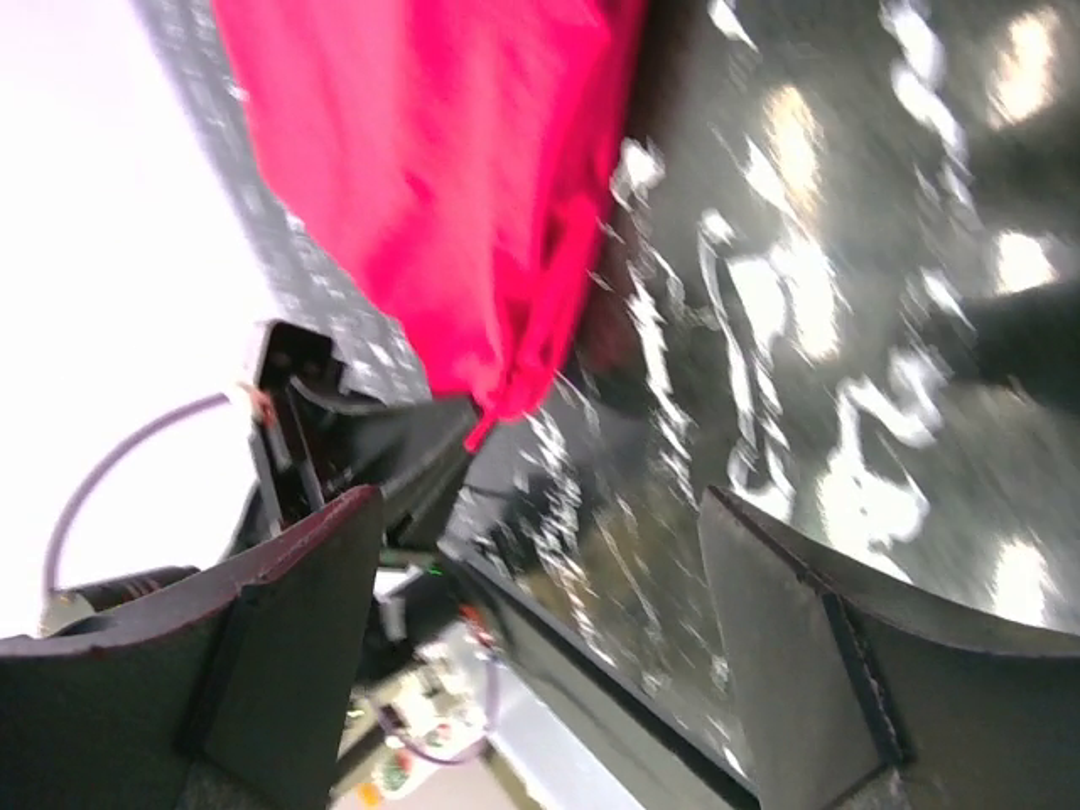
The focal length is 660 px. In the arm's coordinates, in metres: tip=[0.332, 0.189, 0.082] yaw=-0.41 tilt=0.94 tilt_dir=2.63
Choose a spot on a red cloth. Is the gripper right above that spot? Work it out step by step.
Red cloth: at (436, 135)
Where the gripper would land: (756, 369)
Error right in the image ≈ -0.103 m
Error up in the image ≈ 0.038 m
Image right, in the arm's axes = (cos(yaw), sin(yaw)) = (cos(-0.41), sin(-0.41)) = (0.917, -0.399)
Image up, in the arm's axes = (-sin(yaw), cos(yaw)) = (0.399, 0.917)
Move = error right * image right + error up * image up = -0.103 * (0.917, -0.399) + 0.038 * (0.399, 0.917) = (-0.079, 0.076) m
New position = tip + move = (0.332, 0.189) + (-0.079, 0.076) = (0.253, 0.265) m
Distance to move = sqrt((-0.079)^2 + 0.076^2) = 0.110 m
Lined up (within 0.02 m)? 0.110 >= 0.02, so no
